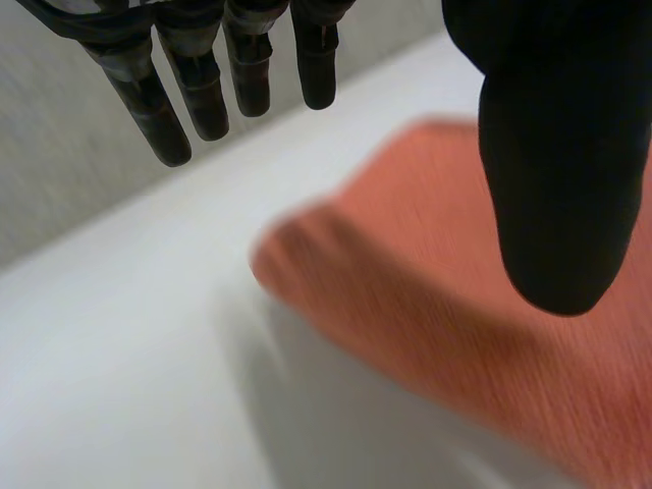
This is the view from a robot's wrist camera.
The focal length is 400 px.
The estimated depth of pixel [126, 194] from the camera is 0.627 m.
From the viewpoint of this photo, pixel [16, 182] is 0.559 m away.
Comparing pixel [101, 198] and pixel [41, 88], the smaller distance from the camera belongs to pixel [41, 88].
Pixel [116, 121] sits 0.584 m from the camera.
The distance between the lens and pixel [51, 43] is 0.517 m.
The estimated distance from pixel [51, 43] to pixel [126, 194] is 0.217 m.
